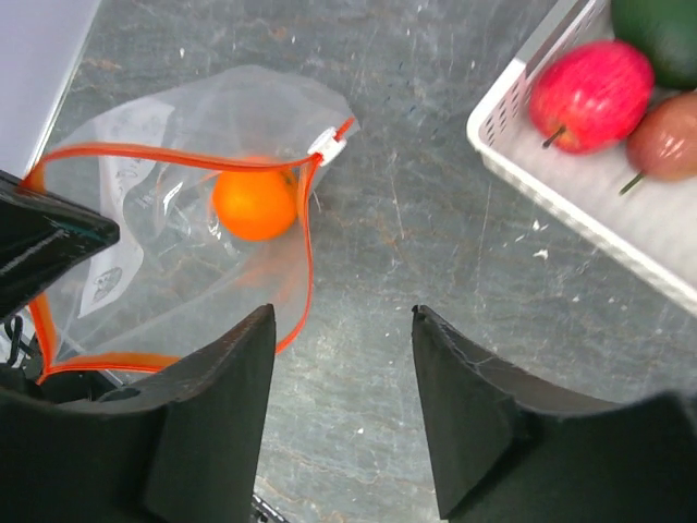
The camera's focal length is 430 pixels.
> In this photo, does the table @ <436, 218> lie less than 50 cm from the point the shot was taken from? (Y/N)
Y
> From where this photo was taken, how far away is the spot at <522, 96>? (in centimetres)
33.6 cm
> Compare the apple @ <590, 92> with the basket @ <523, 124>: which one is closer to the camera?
The apple
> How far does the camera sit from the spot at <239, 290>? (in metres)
0.450 m
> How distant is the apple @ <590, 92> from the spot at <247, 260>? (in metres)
0.334 m
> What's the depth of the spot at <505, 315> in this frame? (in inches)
14.6 in
